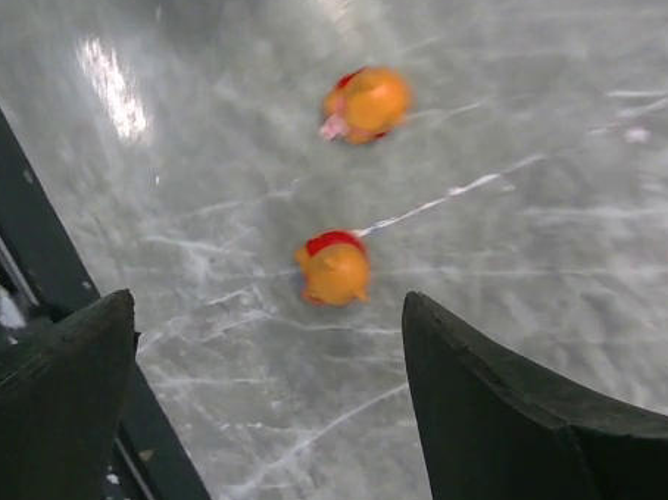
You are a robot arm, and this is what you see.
Input: I'd like the distance from the camera to the small orange bear toy @ (333, 259). [mm] Digits only.
Output: 225
Input: Does the small orange bear toy @ (333, 259) stretch wider than 41 mm? (yes/no)
Output: no
